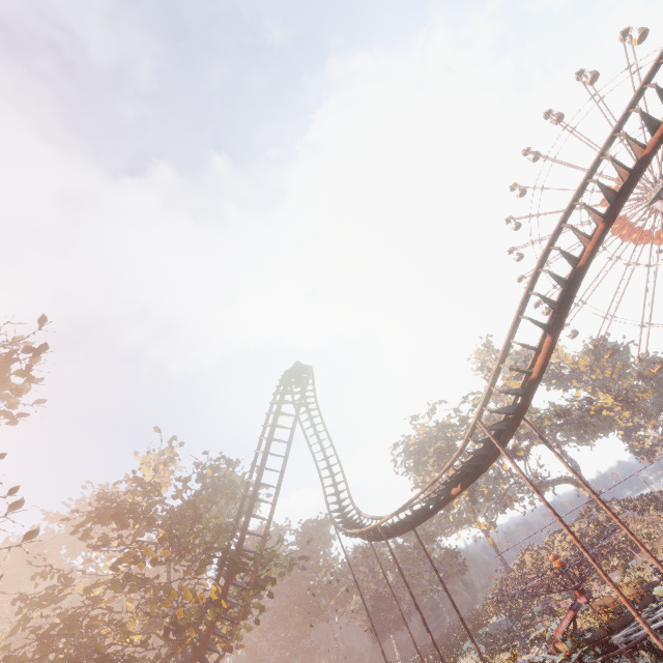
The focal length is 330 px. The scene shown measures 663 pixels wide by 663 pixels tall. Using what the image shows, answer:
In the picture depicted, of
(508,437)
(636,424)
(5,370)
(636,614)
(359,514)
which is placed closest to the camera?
(636,614)

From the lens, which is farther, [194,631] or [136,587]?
[136,587]

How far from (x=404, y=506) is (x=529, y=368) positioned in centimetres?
990

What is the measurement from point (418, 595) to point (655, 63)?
84965 millimetres

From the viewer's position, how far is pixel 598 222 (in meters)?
12.5

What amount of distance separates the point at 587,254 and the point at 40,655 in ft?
102

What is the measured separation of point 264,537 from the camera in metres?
19.6

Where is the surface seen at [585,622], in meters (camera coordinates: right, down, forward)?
(18.08, 20.65, 23.56)

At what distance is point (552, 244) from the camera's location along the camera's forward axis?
12.4 m

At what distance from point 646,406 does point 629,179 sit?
78.0m

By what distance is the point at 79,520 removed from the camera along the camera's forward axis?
5366cm

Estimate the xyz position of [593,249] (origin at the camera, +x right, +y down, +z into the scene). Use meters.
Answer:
(9.52, -3.00, 12.07)

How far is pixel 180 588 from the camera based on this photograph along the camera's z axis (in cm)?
1769

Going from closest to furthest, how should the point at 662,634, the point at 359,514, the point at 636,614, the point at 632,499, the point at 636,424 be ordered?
the point at 636,614, the point at 662,634, the point at 359,514, the point at 632,499, the point at 636,424

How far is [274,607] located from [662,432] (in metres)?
91.4

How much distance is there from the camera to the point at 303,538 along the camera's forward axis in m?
74.8

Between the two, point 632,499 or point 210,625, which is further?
point 632,499

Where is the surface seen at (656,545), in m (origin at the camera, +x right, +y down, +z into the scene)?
(35.64, 23.47, 36.38)

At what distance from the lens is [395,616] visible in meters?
54.1

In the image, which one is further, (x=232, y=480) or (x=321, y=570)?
(x=321, y=570)

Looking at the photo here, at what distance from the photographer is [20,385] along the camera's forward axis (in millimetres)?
11047

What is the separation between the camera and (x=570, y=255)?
1220cm

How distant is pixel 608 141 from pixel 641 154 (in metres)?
1.38
